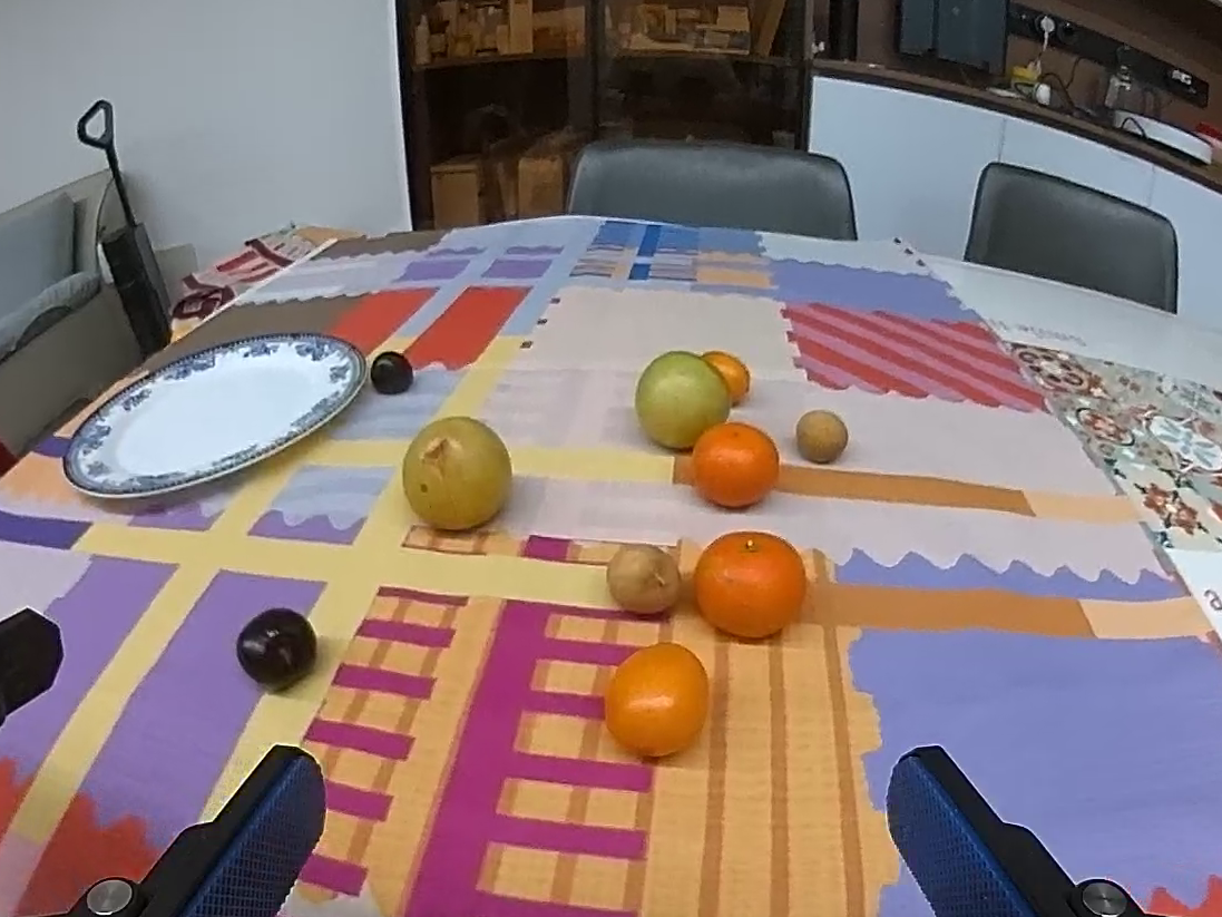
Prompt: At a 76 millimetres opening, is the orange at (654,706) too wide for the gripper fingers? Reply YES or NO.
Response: NO

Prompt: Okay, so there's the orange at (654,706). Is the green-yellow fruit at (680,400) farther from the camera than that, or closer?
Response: farther

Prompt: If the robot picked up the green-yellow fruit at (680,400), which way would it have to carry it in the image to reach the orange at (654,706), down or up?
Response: down

